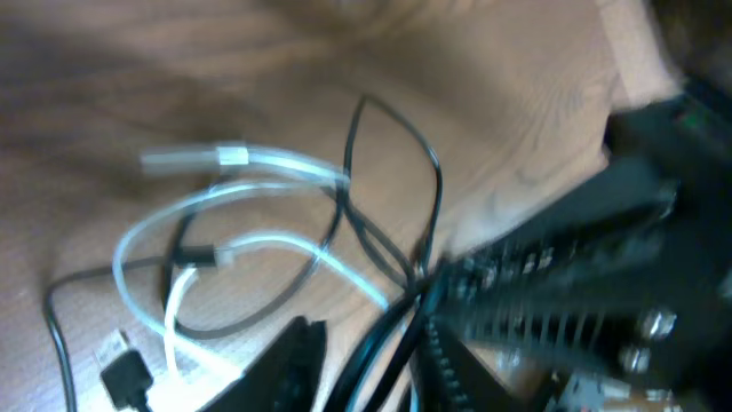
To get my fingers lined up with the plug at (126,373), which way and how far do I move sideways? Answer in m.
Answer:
0.124 m to the left
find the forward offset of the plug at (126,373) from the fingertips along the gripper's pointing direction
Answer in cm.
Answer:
6.1 cm
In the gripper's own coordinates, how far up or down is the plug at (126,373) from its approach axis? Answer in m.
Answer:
0.088 m down
